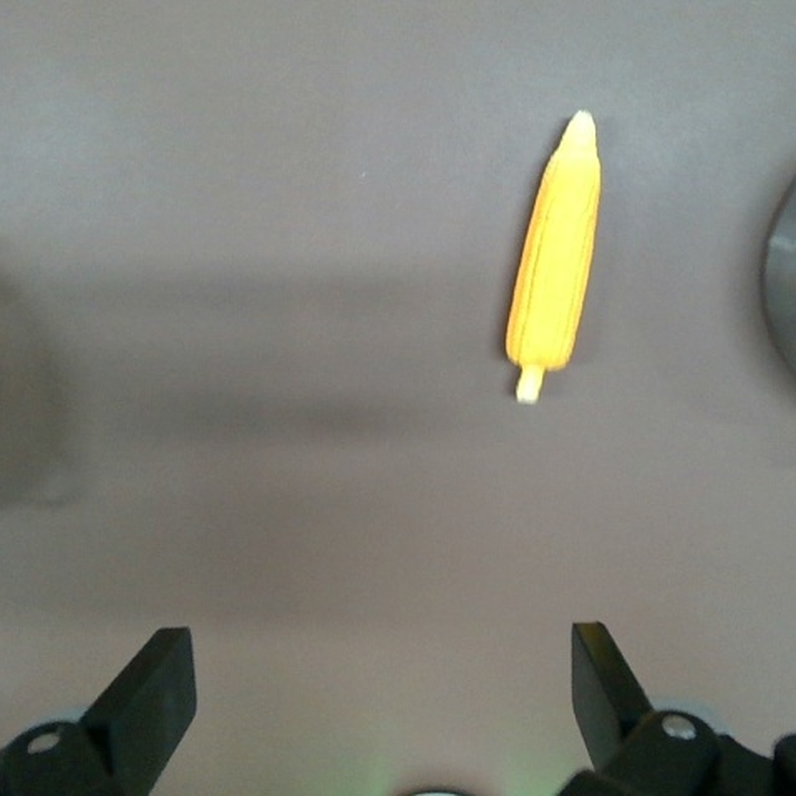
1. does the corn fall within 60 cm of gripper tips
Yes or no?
yes
